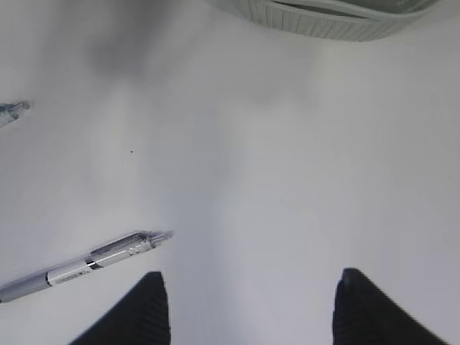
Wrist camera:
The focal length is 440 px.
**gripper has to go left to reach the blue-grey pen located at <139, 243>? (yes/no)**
yes

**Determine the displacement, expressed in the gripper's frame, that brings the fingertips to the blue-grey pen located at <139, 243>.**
3.2 in to the left, 4.0 in down, 7.6 in forward

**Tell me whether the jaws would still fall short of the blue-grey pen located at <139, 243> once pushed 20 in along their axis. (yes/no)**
no

